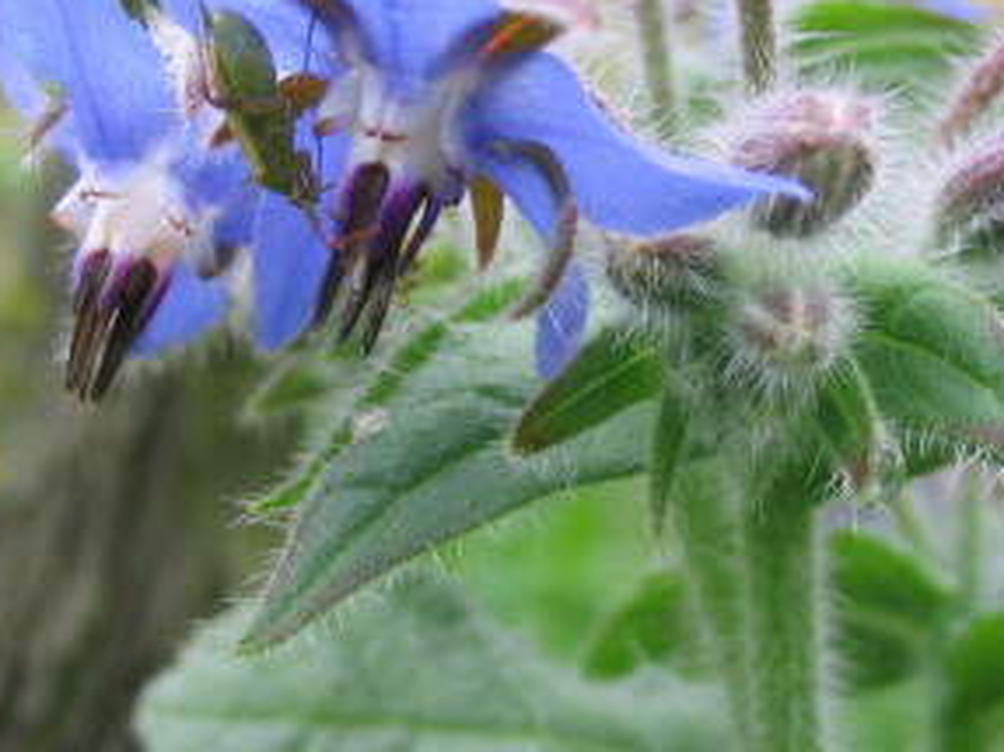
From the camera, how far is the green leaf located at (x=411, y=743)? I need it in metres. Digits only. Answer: 0.164
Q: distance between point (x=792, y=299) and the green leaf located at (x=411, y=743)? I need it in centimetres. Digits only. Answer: 5.4
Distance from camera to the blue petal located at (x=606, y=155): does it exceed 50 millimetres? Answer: Yep
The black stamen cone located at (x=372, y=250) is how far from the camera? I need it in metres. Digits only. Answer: 0.115
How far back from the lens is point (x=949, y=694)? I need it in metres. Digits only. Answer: 0.156
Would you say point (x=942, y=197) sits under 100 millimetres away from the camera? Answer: Nope
